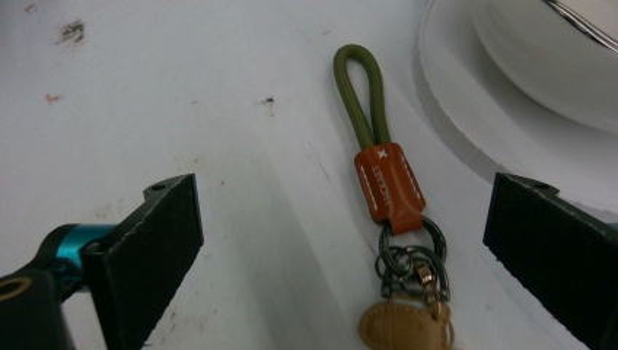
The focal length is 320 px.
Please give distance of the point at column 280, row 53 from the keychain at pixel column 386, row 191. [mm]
A string stretched from the point at column 280, row 53 to the keychain at pixel column 386, row 191 would measure 107 millimeters.

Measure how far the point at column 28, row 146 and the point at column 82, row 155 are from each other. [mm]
A straight line from the point at column 28, row 146 to the point at column 82, row 155 would be 37 millimeters long.

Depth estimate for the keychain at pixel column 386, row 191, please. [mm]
The estimated depth of the keychain at pixel column 386, row 191 from the camera is 133 millimeters.

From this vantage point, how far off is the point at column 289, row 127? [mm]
In this image, the depth of the point at column 289, row 127 is roughly 165 millimeters.

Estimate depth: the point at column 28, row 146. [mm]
Looking through the camera, the point at column 28, row 146 is about 179 millimeters away.

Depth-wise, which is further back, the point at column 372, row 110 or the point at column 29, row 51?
Looking at the point at column 372, row 110 and the point at column 29, row 51, the one further back is the point at column 29, row 51.

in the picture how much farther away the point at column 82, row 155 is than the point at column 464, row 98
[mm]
The range offset of the point at column 82, row 155 beyond the point at column 464, row 98 is 27 millimeters.

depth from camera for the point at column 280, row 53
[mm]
The photo places the point at column 280, row 53 at a depth of 187 millimeters.

